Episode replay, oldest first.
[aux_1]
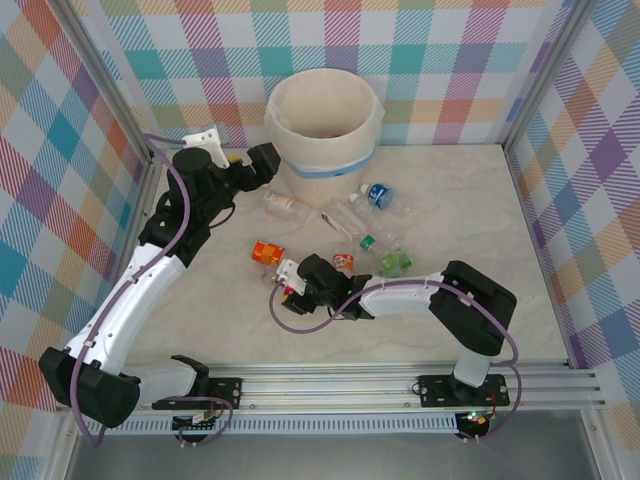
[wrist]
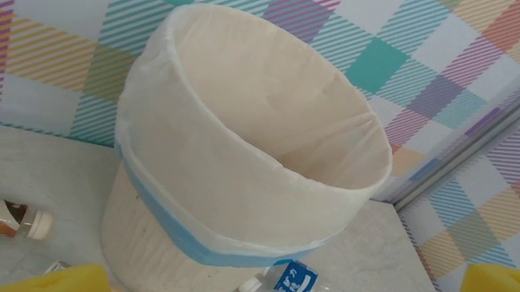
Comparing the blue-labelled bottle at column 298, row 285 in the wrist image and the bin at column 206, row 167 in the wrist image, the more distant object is the blue-labelled bottle.
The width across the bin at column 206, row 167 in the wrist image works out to 22.3 centimetres.
